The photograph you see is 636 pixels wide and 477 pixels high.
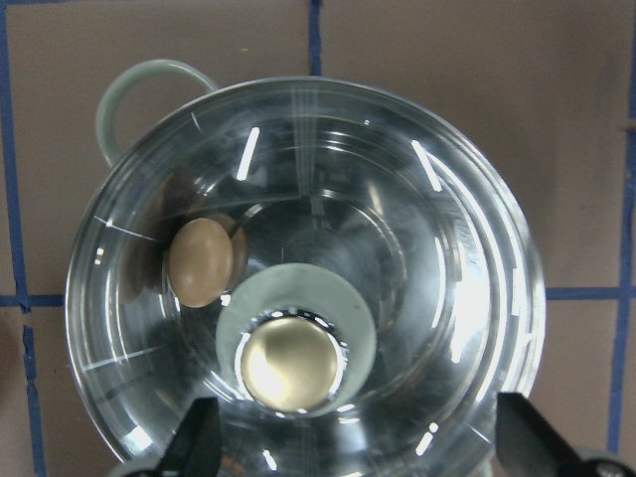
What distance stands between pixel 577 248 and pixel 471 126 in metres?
0.127

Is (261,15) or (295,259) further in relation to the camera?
(261,15)

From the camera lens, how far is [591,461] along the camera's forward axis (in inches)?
4.08

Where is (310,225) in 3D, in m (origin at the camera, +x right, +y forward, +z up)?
(-0.009, 0.320, 0.007)

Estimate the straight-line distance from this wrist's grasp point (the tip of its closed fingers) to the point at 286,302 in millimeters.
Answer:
47

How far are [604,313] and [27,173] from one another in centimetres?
47.1

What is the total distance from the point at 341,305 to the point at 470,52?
9.74 inches

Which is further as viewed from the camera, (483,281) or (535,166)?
(535,166)

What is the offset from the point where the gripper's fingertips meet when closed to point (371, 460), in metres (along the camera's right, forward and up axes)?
(0.016, 0.105, -0.070)

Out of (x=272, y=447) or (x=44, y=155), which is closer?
(x=272, y=447)

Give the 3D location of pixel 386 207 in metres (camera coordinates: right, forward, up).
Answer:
(0.042, 0.313, 0.019)

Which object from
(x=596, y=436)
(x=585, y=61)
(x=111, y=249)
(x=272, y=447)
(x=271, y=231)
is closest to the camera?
(x=111, y=249)

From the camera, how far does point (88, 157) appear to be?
36.1cm

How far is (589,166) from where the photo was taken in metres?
0.349

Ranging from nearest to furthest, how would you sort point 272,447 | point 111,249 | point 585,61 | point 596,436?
point 111,249 < point 272,447 < point 585,61 < point 596,436

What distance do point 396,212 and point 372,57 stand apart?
0.406ft

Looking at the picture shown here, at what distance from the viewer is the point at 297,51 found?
34.7 centimetres

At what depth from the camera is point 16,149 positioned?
0.362 metres

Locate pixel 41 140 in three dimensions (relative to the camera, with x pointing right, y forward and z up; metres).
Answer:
(-0.223, 0.361, 0.075)

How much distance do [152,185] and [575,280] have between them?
31.7 cm

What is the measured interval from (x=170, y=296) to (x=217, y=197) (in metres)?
0.072

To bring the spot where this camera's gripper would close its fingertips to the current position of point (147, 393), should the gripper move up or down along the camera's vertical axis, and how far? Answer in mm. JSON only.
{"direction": "down", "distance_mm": 30}

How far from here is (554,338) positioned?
36.5cm

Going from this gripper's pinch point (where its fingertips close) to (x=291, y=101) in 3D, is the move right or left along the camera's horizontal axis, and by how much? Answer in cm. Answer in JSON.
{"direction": "left", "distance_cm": 2.7}

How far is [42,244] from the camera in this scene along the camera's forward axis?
370 mm

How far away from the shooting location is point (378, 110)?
230 millimetres

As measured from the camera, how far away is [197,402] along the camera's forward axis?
14.1 centimetres
